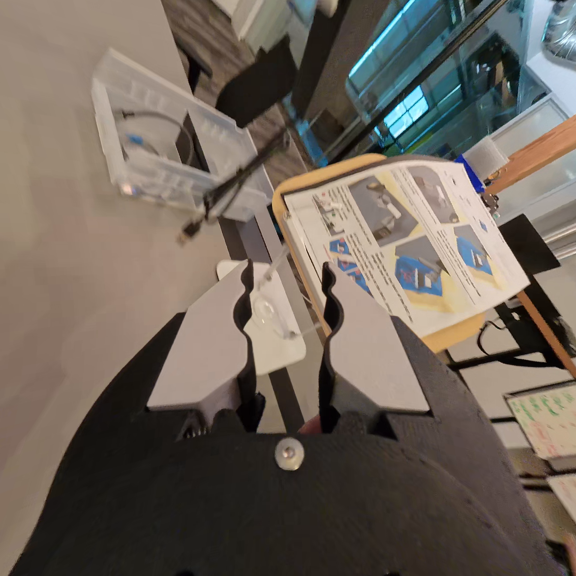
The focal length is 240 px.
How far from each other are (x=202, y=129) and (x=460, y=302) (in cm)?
61.8

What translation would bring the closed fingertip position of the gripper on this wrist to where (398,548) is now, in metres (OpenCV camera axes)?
(0.017, 0.056, -0.114)

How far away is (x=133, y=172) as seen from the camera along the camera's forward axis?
0.364m

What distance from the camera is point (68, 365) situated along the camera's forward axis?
0.264 m

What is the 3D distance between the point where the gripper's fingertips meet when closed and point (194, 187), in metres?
0.364

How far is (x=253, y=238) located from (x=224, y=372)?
54.0cm

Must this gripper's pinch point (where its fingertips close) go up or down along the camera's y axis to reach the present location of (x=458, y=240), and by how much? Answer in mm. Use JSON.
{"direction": "up", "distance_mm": 63}

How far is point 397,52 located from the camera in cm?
490.4

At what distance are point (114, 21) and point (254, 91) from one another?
54.3cm

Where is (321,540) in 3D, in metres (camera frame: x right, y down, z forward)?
(0.005, 0.041, 0.039)

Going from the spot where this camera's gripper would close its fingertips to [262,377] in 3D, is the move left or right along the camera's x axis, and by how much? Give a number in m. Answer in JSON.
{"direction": "left", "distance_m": 0.045}

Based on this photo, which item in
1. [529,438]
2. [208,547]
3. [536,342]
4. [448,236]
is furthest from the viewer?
[536,342]

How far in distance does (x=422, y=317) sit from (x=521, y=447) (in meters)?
5.069

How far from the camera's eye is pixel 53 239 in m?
0.307

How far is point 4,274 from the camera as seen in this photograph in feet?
0.857

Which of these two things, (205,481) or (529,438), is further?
(529,438)

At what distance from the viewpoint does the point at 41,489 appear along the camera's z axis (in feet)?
0.707

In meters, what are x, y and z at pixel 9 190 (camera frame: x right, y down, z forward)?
(-0.344, -0.120, 0.298)

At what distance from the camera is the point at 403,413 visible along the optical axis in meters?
0.062

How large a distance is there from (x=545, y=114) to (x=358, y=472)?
4.415 m

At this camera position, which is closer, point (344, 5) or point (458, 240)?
point (344, 5)

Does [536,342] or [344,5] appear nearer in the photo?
[344,5]

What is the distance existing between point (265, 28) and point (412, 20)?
2970 mm

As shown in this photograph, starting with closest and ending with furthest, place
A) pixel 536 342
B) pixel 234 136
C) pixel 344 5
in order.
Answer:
pixel 344 5 < pixel 234 136 < pixel 536 342

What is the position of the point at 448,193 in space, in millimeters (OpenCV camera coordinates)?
(292, -172, 441)

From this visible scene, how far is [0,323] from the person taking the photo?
0.244m

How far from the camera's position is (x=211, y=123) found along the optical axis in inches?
21.42
